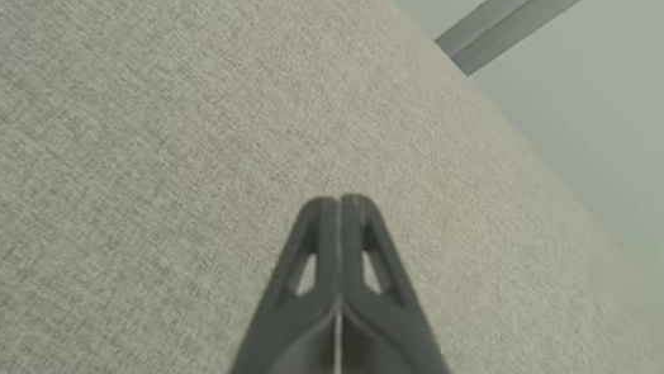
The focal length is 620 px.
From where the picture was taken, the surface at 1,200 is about 15.0 cm away.
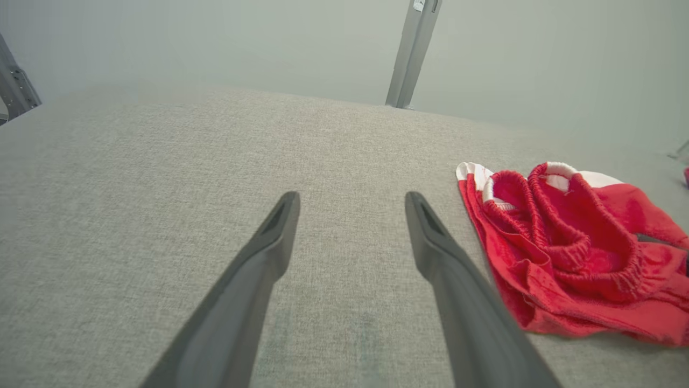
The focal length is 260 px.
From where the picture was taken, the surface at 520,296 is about 16.9 cm away.
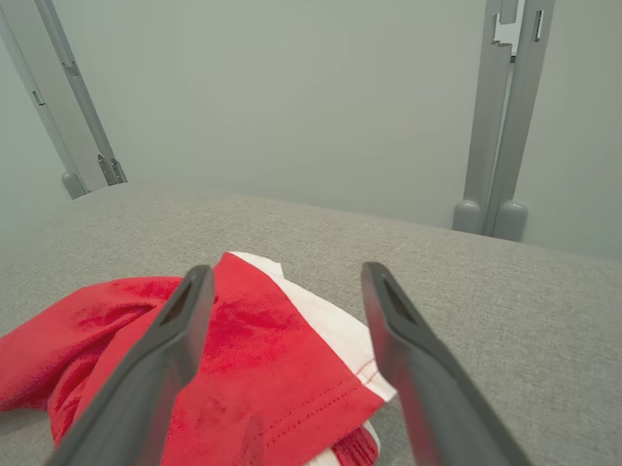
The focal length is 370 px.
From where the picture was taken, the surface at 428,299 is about 27.0 cm away.
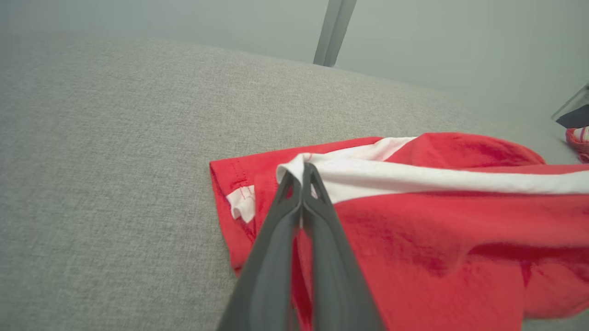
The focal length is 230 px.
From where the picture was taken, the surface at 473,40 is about 65.4 cm away.
